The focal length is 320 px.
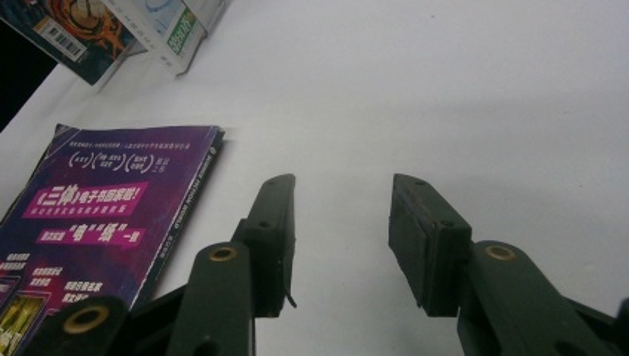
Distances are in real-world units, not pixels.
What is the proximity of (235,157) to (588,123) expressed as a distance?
0.565 feet

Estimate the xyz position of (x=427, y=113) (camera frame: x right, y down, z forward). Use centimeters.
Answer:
(5.6, -3.2, 15.6)

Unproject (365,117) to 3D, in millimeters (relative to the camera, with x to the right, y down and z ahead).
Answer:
(28, -33, 171)

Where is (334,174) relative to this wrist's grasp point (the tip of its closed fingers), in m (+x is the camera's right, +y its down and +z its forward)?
(0.002, -0.011, 0.049)

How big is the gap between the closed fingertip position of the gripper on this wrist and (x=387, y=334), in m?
0.052

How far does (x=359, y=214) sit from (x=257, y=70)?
0.145 m

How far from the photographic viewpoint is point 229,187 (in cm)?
18.8

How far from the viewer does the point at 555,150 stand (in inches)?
4.87

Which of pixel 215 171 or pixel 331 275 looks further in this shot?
pixel 215 171

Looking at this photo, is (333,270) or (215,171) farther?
(215,171)

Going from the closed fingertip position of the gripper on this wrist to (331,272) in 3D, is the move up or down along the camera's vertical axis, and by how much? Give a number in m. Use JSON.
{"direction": "down", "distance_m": 0.031}

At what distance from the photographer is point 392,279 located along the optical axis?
126mm

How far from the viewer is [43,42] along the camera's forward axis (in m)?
0.302

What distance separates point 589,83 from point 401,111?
7.6 cm

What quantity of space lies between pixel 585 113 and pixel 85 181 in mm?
295

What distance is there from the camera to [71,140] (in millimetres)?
268

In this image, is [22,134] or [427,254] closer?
[427,254]

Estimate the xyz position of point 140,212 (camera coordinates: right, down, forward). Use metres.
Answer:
(-0.102, 0.020, 0.189)

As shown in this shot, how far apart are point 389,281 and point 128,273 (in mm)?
135

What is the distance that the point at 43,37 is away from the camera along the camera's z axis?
0.989 ft

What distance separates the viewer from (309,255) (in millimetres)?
145

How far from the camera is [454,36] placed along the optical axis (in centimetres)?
17.3

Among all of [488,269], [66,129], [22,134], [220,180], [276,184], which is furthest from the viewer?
[22,134]

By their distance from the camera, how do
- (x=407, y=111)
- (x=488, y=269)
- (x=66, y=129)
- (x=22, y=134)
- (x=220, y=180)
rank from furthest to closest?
(x=22, y=134), (x=66, y=129), (x=220, y=180), (x=407, y=111), (x=488, y=269)

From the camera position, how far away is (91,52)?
0.331 meters

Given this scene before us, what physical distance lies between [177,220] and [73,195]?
0.113 m

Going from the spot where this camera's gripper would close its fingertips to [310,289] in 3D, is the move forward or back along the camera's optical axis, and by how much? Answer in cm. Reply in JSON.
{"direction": "forward", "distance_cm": 2.5}
